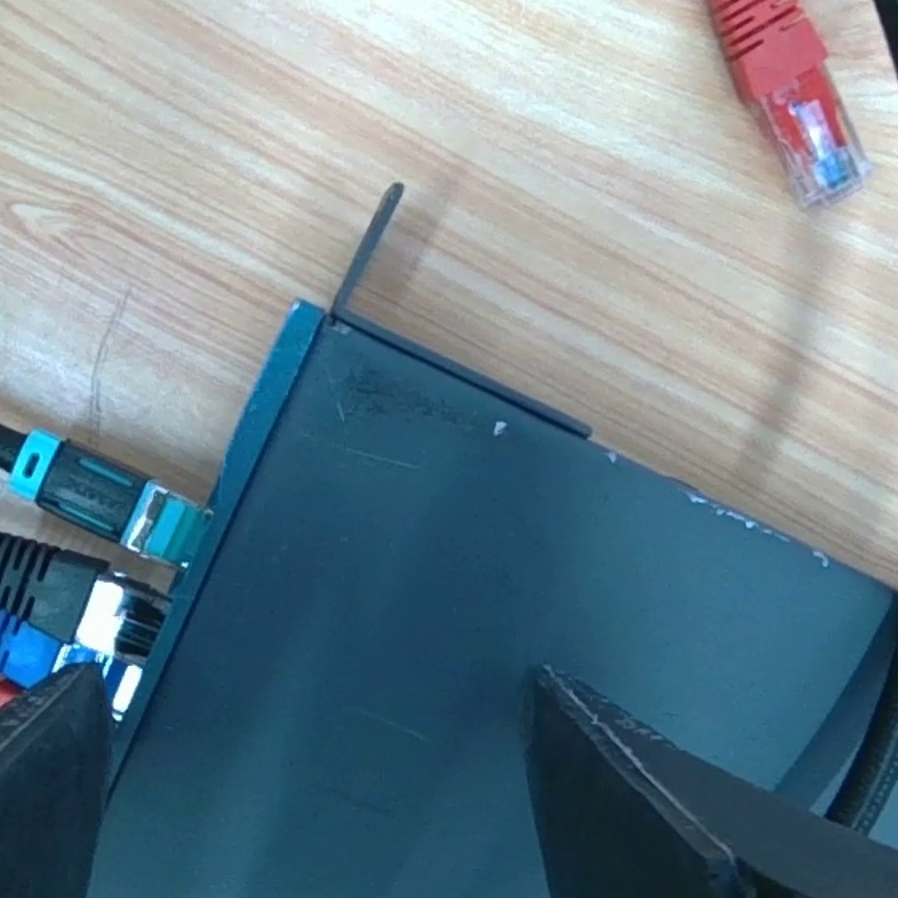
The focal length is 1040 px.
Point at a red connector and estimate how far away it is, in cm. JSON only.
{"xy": [777, 52], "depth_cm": 17.3}
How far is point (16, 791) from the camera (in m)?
0.106
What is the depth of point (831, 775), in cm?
15.6
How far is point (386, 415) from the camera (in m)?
0.144
